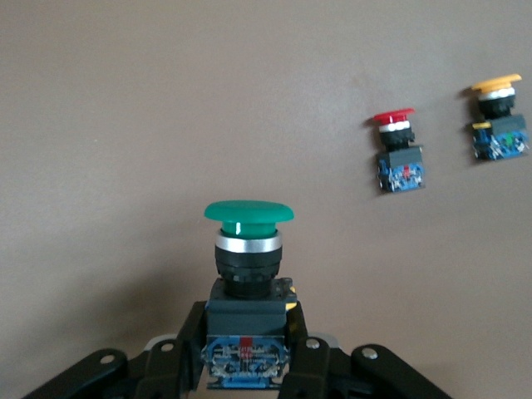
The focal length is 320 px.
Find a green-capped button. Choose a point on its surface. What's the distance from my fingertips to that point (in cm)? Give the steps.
Where the fingertips would meet: pixel (246, 317), depth ≈ 16.4 cm
Green-capped button: pixel (246, 219), depth ≈ 13.1 cm
Forward = object depth - fingertip depth = 13.1 - 16.4 = -3.3 cm
Right of the fingertips ≈ 0.2 cm
Down from the fingertips ≈ -5.2 cm
Straight-line distance = √(forward² + right² + down²) = √((-3.3)² + 0.2² + (-5.2)²) = 6.2 cm
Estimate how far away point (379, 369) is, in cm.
9.9
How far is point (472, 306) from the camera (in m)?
0.35
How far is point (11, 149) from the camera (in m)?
0.32
